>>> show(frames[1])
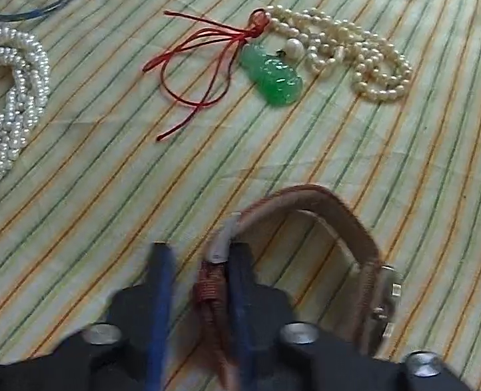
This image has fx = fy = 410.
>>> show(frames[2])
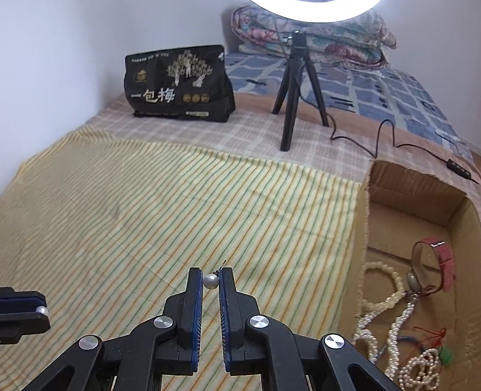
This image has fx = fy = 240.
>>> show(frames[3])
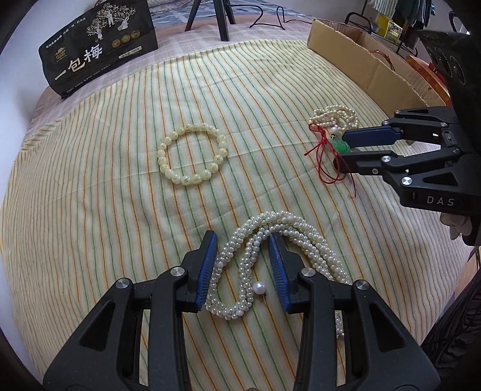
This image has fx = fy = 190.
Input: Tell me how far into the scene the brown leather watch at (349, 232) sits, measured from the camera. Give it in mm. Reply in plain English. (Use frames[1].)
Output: The brown leather watch at (349, 232) is at a depth of 128 mm.
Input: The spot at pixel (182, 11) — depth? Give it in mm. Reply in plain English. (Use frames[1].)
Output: The camera is separated from the spot at pixel (182, 11) by 165 mm.
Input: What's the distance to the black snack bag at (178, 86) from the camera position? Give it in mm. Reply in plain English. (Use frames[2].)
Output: The black snack bag at (178, 86) lies at roughly 437 mm from the camera.
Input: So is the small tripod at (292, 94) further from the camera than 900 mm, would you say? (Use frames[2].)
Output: no
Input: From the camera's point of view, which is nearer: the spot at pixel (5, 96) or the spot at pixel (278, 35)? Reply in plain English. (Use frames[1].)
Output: Depth-wise, of the spot at pixel (5, 96) and the spot at pixel (278, 35), the nearer is the spot at pixel (5, 96).
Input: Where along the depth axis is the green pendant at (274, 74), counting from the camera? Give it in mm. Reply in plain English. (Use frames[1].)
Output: From where the picture was taken, the green pendant at (274, 74) is about 153 mm away.
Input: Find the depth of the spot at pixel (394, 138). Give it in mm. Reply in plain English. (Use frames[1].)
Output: Looking through the camera, the spot at pixel (394, 138) is about 149 mm away.
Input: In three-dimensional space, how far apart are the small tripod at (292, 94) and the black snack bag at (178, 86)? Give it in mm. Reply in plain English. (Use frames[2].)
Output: The small tripod at (292, 94) and the black snack bag at (178, 86) sit about 223 mm from each other.
